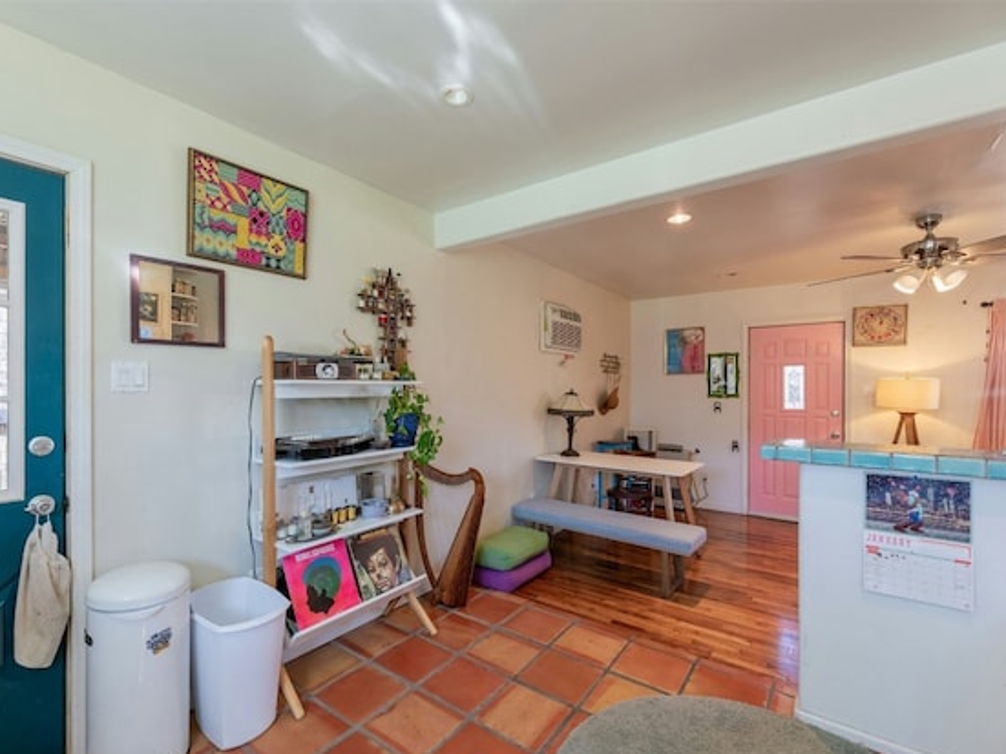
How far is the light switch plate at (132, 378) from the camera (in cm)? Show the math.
Edges: (110, 376), (149, 376)
Physical size: about 14.1 cm
Size in pixels = 149 - 110 = 39 px
Focal length: about 470 px
Depth = focal length * physical size / size in pixels = 470 * 14.1 / 39 = 169.9 cm
